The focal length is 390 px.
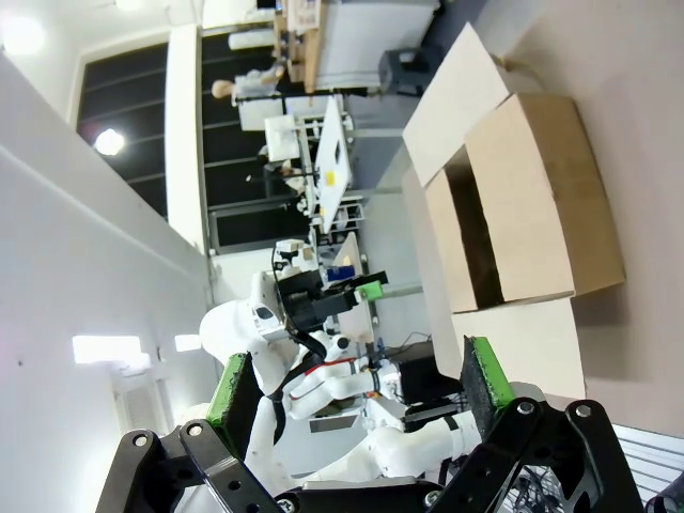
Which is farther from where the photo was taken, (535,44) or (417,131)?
(417,131)

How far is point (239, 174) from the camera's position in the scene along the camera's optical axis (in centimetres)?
452.0

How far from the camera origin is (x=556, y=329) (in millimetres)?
396

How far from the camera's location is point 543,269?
40.0 centimetres

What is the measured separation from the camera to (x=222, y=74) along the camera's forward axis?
433.9 cm

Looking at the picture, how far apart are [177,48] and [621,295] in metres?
5.271

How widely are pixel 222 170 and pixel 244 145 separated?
0.400 metres

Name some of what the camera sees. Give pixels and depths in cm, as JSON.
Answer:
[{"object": "box", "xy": [513, 214], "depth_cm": 43.9}]

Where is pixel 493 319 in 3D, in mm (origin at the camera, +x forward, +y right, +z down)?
(540, 233, 74)

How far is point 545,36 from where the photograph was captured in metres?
0.428

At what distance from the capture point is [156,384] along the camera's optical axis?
9.404 ft

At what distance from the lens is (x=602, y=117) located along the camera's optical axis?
0.372m

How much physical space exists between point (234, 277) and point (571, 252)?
4.383 meters

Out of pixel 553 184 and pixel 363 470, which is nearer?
pixel 553 184

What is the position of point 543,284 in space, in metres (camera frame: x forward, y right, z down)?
(0.403, 0.238, 0.019)

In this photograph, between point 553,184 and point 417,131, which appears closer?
point 553,184

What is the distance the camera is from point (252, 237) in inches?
177.81

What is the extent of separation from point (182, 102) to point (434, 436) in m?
4.630
